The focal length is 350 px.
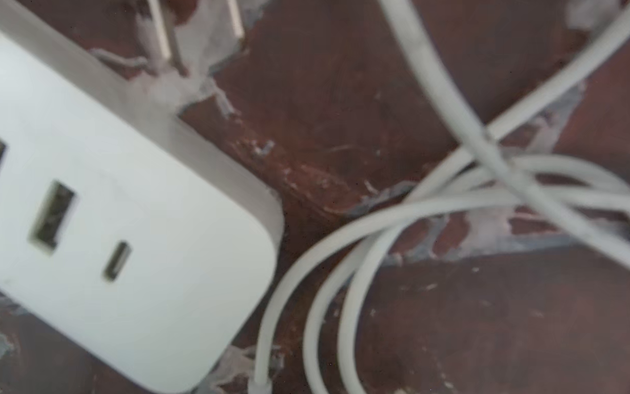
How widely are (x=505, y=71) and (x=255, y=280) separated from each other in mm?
64

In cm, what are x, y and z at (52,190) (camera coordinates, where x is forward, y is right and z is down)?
(5.3, -4.5, -0.1)

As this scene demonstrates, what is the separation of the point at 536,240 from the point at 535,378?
0.034 meters

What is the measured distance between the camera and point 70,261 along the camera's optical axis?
55 mm

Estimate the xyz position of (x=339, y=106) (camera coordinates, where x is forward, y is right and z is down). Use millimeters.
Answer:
(78, 4, -18)

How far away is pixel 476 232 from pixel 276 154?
0.048 meters

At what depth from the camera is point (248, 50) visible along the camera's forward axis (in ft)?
0.246

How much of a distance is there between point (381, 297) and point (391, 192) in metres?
0.024

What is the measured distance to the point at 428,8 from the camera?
0.076 metres

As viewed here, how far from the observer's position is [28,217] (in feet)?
0.174

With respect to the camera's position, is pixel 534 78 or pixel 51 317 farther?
pixel 534 78

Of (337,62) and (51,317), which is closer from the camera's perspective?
(51,317)

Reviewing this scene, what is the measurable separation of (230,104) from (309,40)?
21 mm

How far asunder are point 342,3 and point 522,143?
0.046 meters

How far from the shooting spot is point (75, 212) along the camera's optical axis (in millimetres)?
54

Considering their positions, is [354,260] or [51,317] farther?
[354,260]

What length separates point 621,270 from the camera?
0.293 feet

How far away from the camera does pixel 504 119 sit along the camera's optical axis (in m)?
0.079

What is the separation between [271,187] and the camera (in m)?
0.081

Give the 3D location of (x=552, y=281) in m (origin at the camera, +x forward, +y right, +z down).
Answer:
(0.089, 0.053, 0.019)

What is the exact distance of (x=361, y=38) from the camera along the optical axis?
3.01 inches
